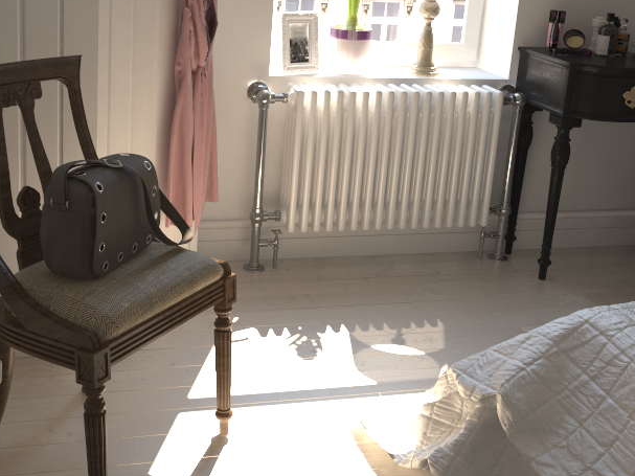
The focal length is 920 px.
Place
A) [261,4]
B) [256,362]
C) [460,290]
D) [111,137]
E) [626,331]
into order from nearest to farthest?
1. [626,331]
2. [111,137]
3. [256,362]
4. [261,4]
5. [460,290]

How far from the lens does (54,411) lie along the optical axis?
7.80 feet

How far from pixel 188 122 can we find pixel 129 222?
2.45ft

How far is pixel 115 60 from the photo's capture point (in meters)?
2.47

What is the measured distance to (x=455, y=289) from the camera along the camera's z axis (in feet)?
11.0

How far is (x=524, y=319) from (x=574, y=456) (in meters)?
1.33

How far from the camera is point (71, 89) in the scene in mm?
2232

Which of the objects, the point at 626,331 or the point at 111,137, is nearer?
the point at 626,331

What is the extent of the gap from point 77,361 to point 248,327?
113 centimetres

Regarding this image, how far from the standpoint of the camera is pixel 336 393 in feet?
8.50

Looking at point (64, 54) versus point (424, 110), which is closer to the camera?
point (64, 54)

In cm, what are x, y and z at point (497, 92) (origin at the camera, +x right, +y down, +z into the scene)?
(66, -53, 337)

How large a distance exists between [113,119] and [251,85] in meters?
0.80

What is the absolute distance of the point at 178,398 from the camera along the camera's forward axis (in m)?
2.49

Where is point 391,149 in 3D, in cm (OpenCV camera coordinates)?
(27, -32, 335)

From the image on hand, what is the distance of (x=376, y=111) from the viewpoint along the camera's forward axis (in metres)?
3.24

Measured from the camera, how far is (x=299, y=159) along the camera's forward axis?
3.22m

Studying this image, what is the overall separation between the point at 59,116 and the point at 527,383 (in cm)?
137

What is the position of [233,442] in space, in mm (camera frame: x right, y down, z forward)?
(-208, 500, 2325)

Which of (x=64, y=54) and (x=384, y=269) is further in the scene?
(x=384, y=269)

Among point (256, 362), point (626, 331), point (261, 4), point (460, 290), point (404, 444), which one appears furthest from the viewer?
point (460, 290)

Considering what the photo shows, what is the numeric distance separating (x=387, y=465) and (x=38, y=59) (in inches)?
50.7

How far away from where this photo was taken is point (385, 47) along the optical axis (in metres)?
3.60
